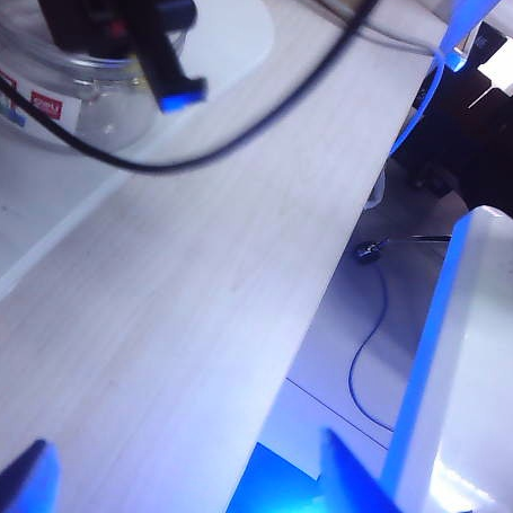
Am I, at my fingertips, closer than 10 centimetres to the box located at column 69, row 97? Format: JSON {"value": false}
